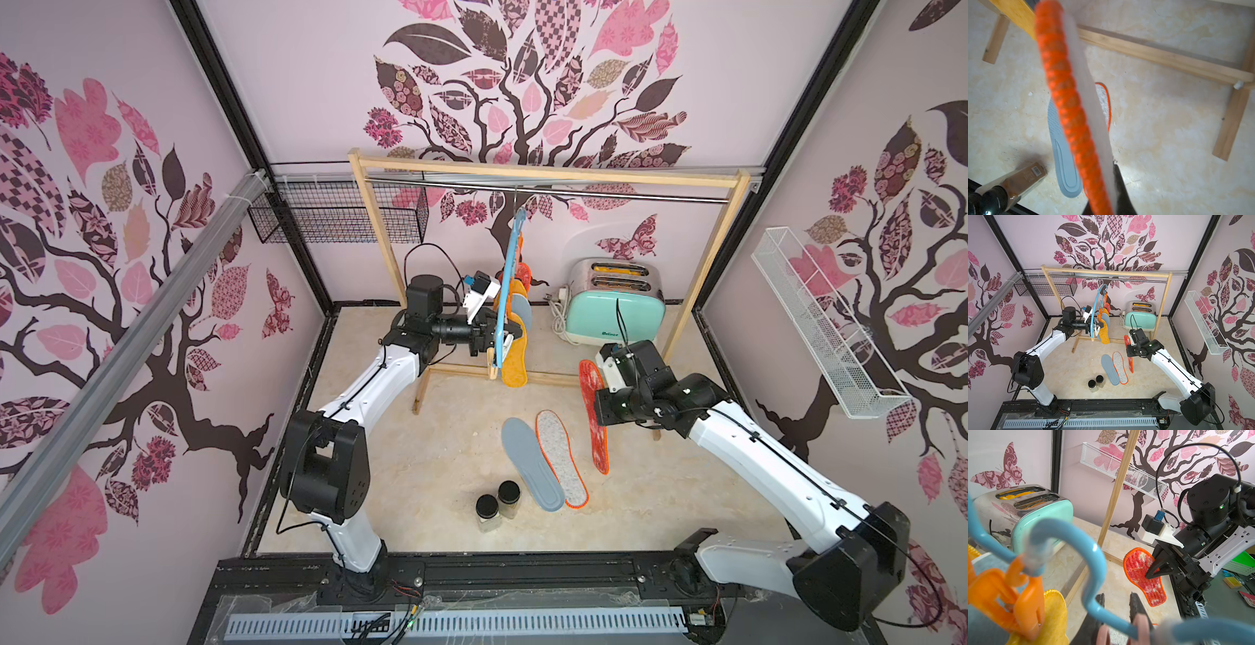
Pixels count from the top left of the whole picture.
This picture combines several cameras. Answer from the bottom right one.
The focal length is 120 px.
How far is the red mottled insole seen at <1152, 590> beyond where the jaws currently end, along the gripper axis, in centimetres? 14.8
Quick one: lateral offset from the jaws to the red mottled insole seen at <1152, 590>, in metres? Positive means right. 0.095
